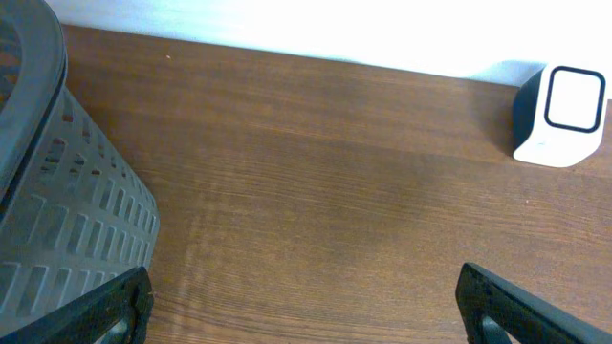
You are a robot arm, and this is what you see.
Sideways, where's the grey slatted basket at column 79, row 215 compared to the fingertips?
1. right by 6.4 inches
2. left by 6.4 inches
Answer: 2
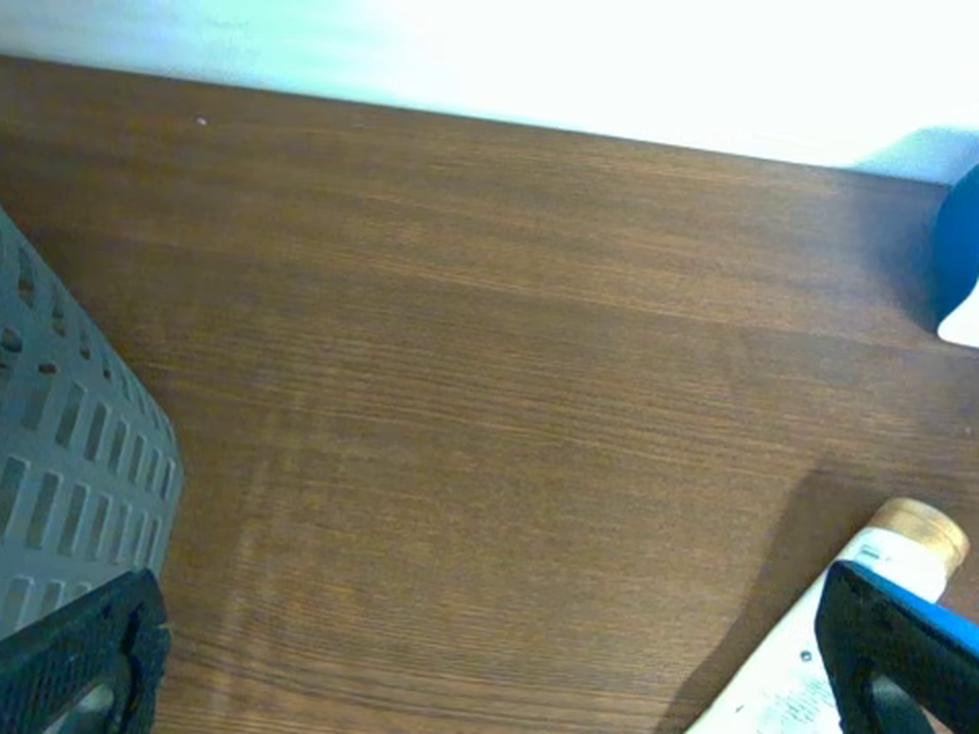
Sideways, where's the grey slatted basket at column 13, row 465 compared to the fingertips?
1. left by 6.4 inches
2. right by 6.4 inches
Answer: 1
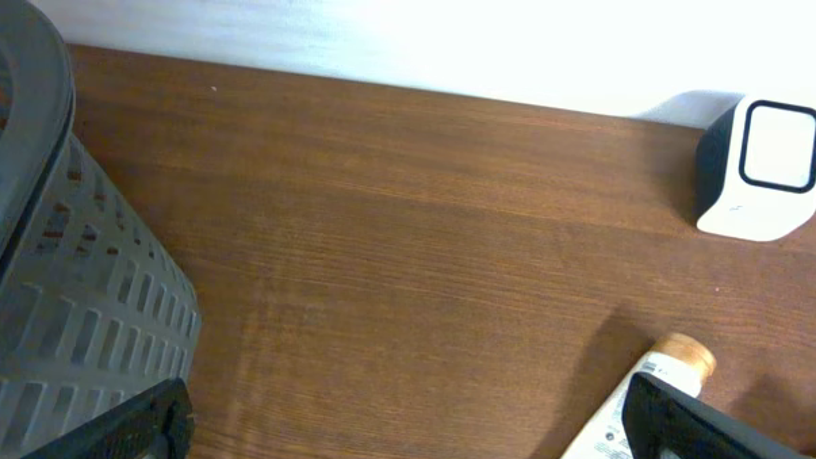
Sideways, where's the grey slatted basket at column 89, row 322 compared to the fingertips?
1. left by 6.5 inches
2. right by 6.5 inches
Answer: 1
